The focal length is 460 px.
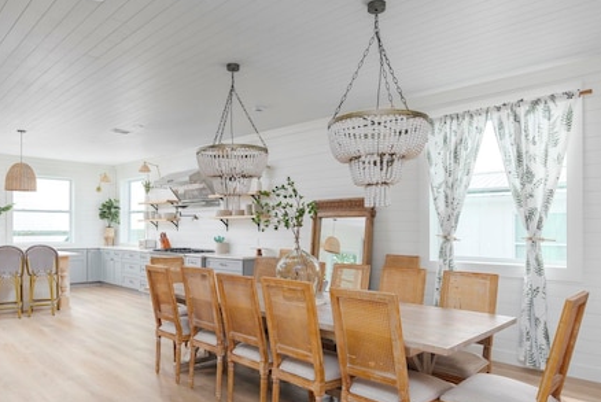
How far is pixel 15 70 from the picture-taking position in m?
4.08

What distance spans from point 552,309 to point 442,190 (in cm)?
148

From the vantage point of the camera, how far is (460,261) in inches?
188

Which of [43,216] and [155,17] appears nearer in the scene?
[155,17]

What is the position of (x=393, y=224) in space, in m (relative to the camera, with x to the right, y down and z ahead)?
(1.05, 0.27, 5.31)

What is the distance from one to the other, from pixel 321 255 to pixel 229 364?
106 inches

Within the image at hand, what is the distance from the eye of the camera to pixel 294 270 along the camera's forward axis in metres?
3.35

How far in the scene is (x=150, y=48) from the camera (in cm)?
368

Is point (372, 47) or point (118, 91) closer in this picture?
point (372, 47)

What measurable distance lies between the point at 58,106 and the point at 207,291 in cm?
335

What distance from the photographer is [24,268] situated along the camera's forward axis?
6.34 m

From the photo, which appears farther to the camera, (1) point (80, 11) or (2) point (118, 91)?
(2) point (118, 91)

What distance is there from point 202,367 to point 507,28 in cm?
369

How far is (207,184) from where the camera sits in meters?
7.28

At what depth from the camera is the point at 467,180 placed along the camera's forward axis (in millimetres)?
4703

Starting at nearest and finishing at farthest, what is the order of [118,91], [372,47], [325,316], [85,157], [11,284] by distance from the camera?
1. [325,316]
2. [372,47]
3. [118,91]
4. [11,284]
5. [85,157]

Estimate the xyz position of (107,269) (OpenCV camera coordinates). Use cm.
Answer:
(-404, 144, 945)

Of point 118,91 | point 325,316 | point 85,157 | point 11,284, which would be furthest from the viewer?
point 85,157

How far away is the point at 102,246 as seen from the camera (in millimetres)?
9934

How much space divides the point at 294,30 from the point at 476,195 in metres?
2.61

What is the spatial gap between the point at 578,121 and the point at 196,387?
3917 mm

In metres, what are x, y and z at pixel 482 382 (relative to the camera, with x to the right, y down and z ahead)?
(0.95, 0.95, 2.44)

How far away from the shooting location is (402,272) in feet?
12.9
